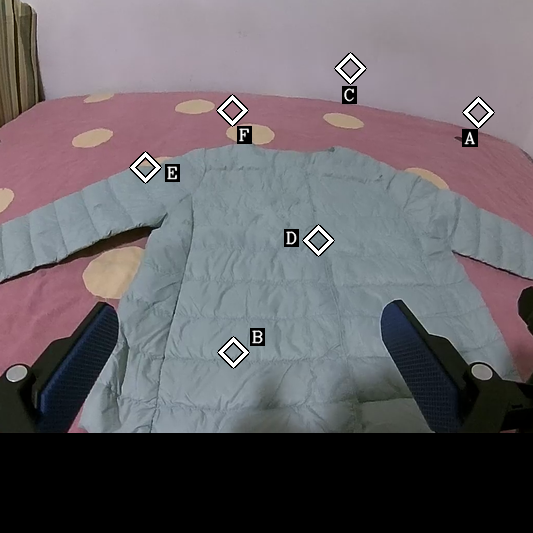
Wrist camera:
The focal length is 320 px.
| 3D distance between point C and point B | 87.5 centimetres |
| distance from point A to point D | 92.0 centimetres |
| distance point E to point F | 38.9 centimetres |
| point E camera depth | 52.9 centimetres |
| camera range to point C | 88.2 centimetres |
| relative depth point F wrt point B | 54.2 centimetres |
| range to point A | 90.2 centimetres |
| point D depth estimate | 42.4 centimetres |
